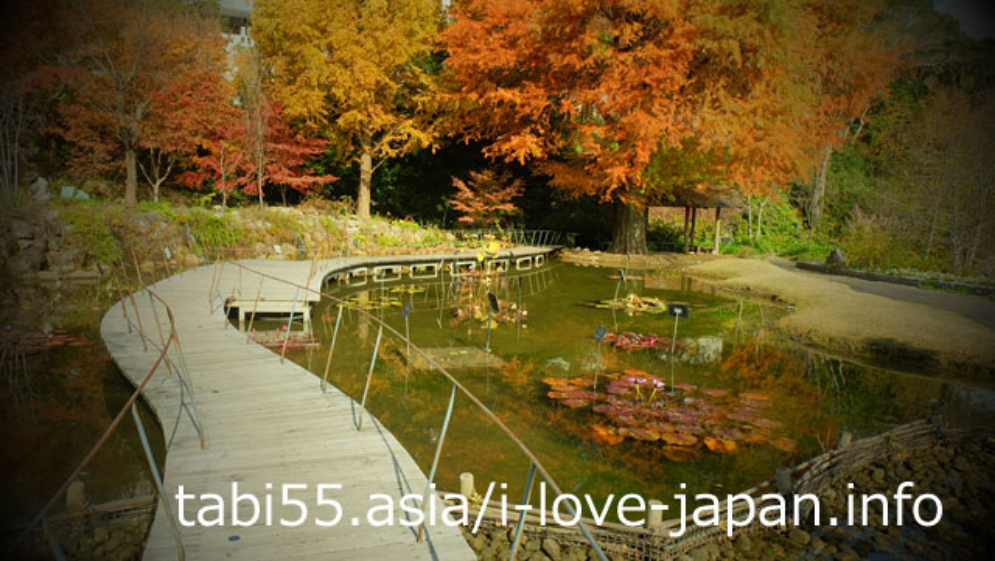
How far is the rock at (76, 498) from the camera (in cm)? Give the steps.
Edge pixels: (75, 479), (77, 512)
Physical size ≈ 20.0 cm
Size in the image = √((77 − 75)² + (512 − 479)²) = 33 px
Focal length ≈ 560 px
Distance = focal length × physical size / size in the image = 560 × 20.0 / 33 = 339.4 cm
